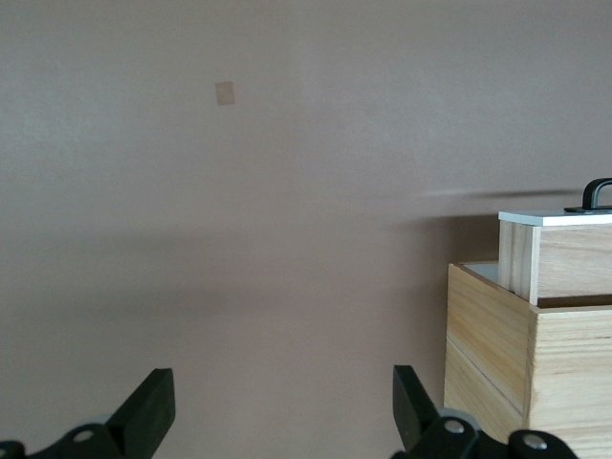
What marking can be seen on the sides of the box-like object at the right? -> Natural wood grain
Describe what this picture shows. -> Two black gripper fingers reach in from the bottom edge in front of a plain pale surface, with a light wooden box-like object with a black handle on top at the right.
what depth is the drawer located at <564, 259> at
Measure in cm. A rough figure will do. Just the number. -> 37
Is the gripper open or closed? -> The gripper is open, with its two black fingers spread apart.
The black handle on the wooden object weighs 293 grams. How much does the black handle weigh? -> The black handle weighs 293 grams.
